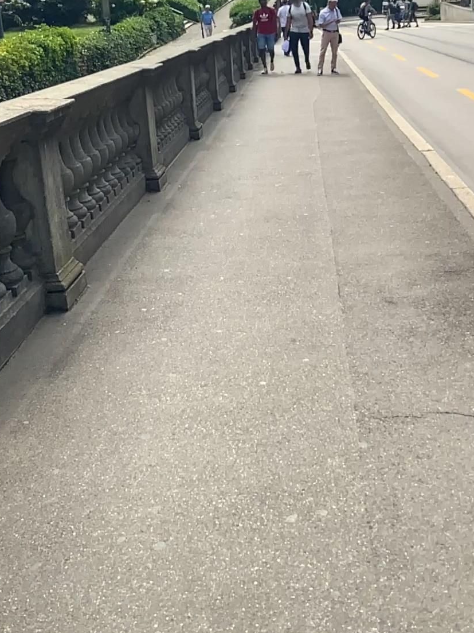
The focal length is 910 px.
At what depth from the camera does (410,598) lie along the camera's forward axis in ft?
8.36

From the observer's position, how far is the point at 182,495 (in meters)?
3.12

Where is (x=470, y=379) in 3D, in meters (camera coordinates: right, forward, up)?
(0.99, 3.96, -0.26)

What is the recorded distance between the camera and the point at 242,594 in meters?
2.59

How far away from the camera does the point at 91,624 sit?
97.7 inches

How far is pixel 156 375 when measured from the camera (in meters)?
4.14

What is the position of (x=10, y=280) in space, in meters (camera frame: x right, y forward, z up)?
(-1.09, 4.36, 0.17)

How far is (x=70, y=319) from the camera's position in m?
4.79

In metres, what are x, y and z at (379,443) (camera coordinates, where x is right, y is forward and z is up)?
(0.53, 3.45, -0.47)

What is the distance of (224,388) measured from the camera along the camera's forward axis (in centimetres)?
400

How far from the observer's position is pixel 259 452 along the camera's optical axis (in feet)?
11.2

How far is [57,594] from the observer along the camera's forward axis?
2610 mm
